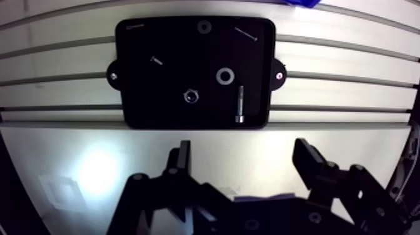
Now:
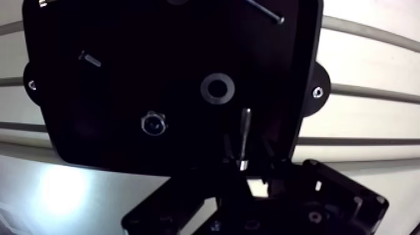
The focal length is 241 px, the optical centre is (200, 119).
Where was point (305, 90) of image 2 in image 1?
[270, 75]
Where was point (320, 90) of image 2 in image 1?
[281, 74]
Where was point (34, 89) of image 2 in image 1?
[113, 79]
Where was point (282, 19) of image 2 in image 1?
[256, 38]
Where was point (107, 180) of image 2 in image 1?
[157, 138]
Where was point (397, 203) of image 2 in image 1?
[359, 159]
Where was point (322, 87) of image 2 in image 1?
[282, 72]
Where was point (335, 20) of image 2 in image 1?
[289, 36]
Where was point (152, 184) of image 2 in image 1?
[186, 138]
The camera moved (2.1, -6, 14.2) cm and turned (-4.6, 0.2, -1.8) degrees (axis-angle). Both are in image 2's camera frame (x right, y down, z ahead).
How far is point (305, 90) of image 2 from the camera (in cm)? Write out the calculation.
In image 1: (270, 75)
Lens distortion: too large to triangulate
Depth ≈ 15.3 cm
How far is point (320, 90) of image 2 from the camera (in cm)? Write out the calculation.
In image 1: (281, 74)
Lens distortion: too large to triangulate
Depth ≈ 15.6 cm
